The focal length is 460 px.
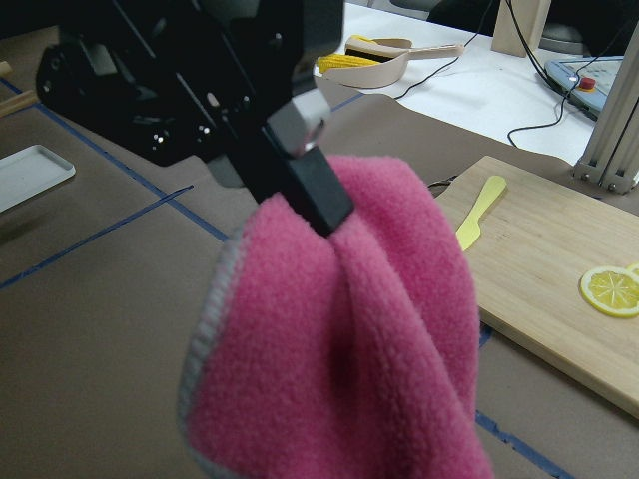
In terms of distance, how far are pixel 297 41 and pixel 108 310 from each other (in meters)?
0.386

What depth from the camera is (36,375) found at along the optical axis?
0.401m

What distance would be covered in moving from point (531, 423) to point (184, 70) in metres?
0.353

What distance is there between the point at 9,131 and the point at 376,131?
575mm

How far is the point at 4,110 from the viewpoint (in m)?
0.773

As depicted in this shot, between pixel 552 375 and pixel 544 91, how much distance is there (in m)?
0.843

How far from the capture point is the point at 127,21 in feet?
0.537

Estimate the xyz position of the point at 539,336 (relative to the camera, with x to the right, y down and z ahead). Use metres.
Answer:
(0.190, 0.086, 0.401)

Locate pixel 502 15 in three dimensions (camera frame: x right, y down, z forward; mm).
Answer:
(456, -558, 1154)

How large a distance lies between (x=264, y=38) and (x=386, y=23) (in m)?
1.388

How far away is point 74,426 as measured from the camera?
365mm

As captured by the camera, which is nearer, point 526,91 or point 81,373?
point 81,373

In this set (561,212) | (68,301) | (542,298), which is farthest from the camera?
(561,212)

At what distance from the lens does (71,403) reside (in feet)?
1.250

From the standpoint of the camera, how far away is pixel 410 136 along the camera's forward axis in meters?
0.689

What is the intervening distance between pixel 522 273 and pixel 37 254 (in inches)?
20.43

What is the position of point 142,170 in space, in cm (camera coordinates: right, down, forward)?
(-24.5, -9.3, 63.4)

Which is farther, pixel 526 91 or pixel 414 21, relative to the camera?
pixel 414 21

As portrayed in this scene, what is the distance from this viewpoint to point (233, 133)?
0.570ft

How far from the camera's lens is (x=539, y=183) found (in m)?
0.567

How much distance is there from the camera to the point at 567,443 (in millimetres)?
346

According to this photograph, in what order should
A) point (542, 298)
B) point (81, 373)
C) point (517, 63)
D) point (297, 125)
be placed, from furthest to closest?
point (517, 63) > point (542, 298) > point (81, 373) > point (297, 125)

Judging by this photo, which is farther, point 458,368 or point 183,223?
point 183,223
